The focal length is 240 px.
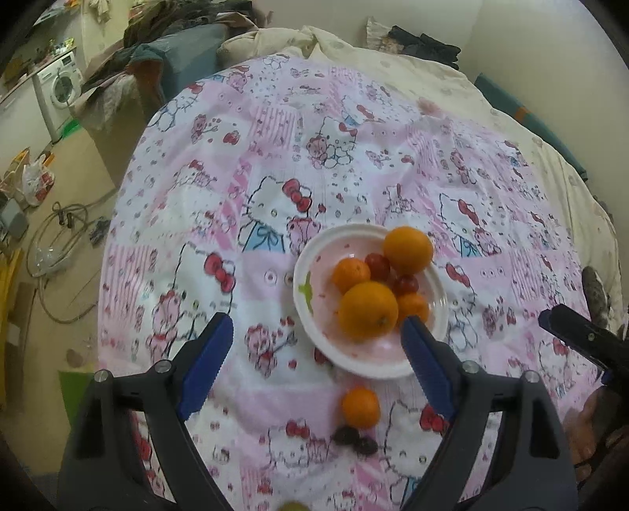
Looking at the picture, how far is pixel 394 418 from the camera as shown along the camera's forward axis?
0.690 feet

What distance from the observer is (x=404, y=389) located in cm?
22.7

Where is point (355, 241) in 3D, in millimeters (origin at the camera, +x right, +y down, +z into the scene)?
(52, -15, 317)

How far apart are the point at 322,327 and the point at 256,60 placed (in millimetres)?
590

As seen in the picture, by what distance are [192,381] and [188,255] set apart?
19.8 cm

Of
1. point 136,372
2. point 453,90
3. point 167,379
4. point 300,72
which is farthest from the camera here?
point 453,90

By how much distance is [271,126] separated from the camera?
1.294ft

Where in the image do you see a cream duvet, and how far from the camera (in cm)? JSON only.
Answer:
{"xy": [433, 67], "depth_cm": 85.7}

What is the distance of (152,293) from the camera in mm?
224

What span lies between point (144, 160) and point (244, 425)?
14.09 inches

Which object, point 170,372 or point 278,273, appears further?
point 278,273

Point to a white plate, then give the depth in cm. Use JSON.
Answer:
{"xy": [315, 315], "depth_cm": 25.1}

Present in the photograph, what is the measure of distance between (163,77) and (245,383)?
439mm

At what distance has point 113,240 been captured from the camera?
0.778 ft

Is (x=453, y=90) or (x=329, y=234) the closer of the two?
(x=329, y=234)

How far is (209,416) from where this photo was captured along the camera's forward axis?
6.76 inches

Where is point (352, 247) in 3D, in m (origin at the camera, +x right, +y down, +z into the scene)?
(0.047, -0.007, 0.316)

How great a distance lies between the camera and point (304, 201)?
333mm

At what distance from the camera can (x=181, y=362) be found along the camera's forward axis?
0.07m

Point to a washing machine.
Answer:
(59, 86)

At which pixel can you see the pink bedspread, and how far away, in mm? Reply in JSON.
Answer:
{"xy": [275, 157], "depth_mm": 380}
